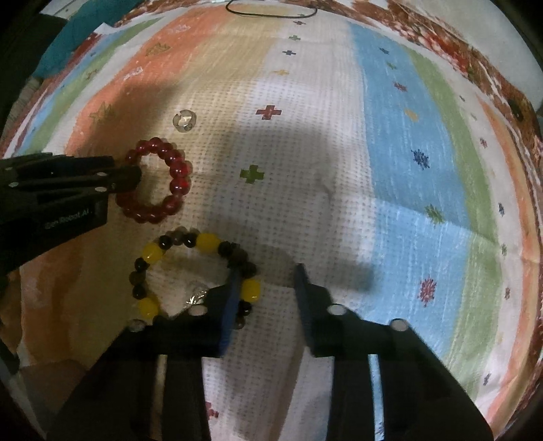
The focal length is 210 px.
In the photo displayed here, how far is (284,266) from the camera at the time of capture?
12.0cm

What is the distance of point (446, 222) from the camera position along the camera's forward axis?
131 millimetres

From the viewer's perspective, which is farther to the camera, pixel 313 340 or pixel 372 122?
pixel 372 122

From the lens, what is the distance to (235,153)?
0.458 feet

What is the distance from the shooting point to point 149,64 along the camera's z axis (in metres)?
0.172

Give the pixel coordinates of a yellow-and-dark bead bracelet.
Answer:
(203,243)

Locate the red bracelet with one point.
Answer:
(176, 169)

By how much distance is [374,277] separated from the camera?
0.118 metres

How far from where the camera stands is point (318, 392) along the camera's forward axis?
97 mm

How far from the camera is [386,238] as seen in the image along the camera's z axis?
124mm

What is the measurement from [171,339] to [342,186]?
12.9 cm

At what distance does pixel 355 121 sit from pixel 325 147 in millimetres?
45

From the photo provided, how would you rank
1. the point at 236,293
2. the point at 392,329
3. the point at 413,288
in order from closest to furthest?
1. the point at 392,329
2. the point at 236,293
3. the point at 413,288

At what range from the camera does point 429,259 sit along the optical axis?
0.122 m

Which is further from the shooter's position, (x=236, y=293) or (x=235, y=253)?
(x=235, y=253)

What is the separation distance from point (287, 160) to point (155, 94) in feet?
0.508

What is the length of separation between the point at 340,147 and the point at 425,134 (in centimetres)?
11.5

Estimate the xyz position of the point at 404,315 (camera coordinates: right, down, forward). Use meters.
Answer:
(0.092, 0.065, 0.112)

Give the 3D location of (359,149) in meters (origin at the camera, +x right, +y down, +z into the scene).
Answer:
(0.068, -0.056, 0.144)
